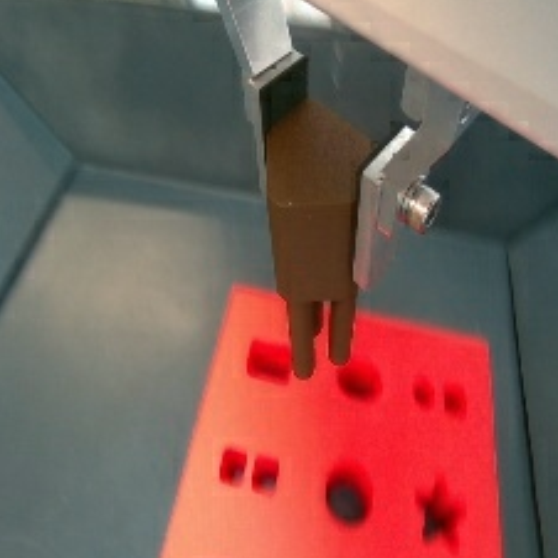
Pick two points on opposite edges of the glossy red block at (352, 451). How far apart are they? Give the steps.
Real size ≈ 23.2 cm
Endpoints: (188, 451), (495, 451)
Size in the image = 495 − 188 = 307 px
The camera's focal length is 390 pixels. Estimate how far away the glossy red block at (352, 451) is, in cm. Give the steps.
Distance = focal length × real size ÷ size in the image = 390 × 23.2 ÷ 307 = 29.5 cm
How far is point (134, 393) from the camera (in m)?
0.358
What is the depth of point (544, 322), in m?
0.365
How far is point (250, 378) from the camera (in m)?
0.314
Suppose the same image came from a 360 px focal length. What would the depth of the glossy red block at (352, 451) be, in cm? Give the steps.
Distance = focal length × real size ÷ size in the image = 360 × 23.2 ÷ 307 = 27.2 cm
